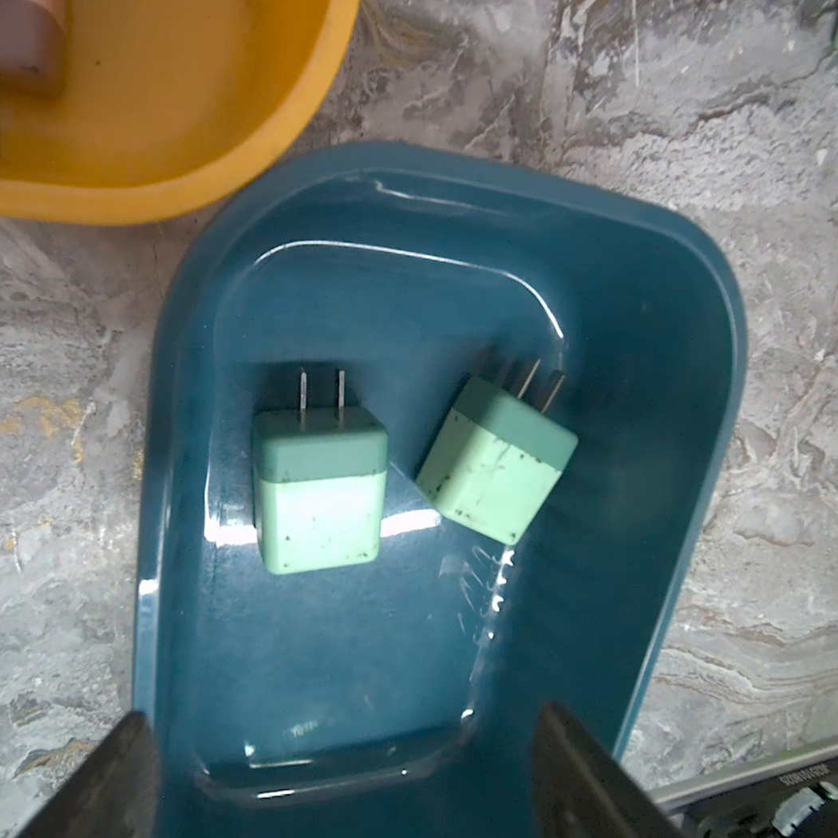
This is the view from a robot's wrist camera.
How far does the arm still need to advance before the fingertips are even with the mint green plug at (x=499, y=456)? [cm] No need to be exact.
For the fingertips to be even with the mint green plug at (x=499, y=456), the arm must advance 9 centimeters.
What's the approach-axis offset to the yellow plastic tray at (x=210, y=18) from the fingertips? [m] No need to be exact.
Depth-wise, along the approach, the yellow plastic tray at (x=210, y=18) lies in front of the fingers by 0.11 meters.
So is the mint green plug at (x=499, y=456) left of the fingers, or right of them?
With respect to the fingers, the mint green plug at (x=499, y=456) is located on the right.
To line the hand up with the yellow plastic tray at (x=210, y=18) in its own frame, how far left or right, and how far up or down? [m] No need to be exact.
To line the gripper up with the yellow plastic tray at (x=210, y=18) in its own frame, it should move 0.04 meters left and 0.11 meters up.
